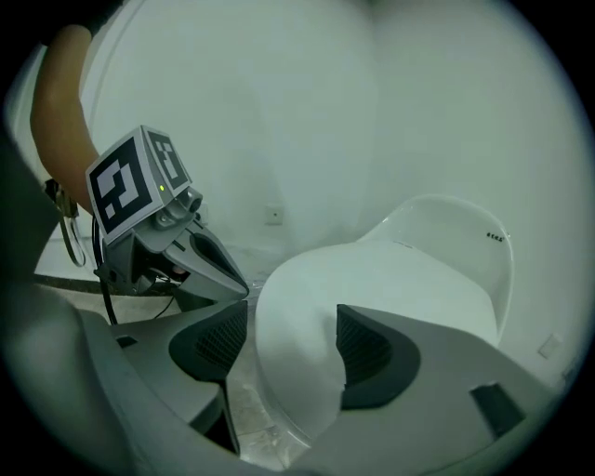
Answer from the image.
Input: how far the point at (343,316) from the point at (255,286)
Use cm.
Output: 57.7 cm
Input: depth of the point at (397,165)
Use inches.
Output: 23.1 in
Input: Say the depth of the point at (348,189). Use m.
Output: 0.719 m
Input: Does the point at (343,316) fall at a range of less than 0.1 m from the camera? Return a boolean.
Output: true
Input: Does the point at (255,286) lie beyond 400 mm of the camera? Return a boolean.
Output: true
